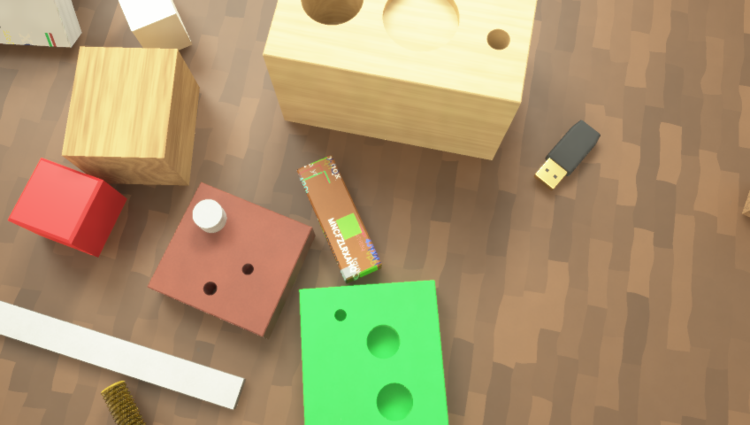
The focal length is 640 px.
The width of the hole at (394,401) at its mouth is 0.7in.
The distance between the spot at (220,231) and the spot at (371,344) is 3.6in.
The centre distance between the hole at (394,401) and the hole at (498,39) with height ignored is 6.3in.
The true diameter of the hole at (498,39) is 0.4in.
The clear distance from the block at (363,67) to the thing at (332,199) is 0.7in.
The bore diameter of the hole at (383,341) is 0.6in.
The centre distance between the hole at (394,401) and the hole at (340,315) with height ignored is 1.8in.
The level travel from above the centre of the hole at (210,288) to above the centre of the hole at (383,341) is 3.4in.
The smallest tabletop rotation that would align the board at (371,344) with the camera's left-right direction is 86°.
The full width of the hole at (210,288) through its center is 0.3in.
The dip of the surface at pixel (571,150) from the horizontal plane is 0°.
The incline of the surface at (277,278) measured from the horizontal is 0°.
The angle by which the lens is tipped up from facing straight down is 16°.
